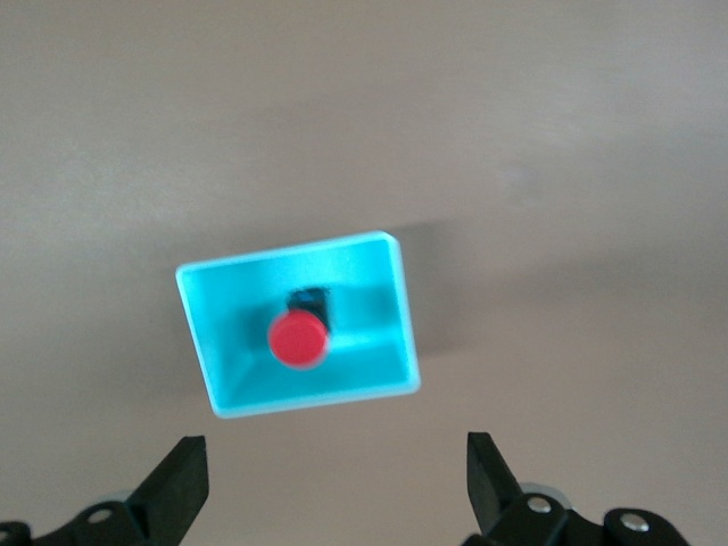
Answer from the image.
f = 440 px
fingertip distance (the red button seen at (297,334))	12.7 cm
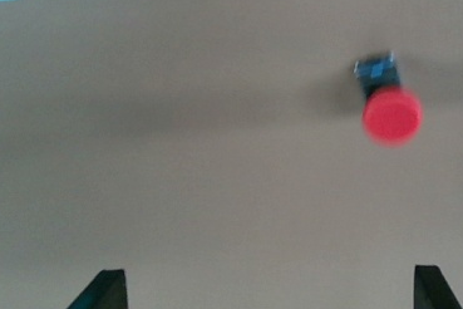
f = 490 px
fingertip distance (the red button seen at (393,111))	16.7 cm
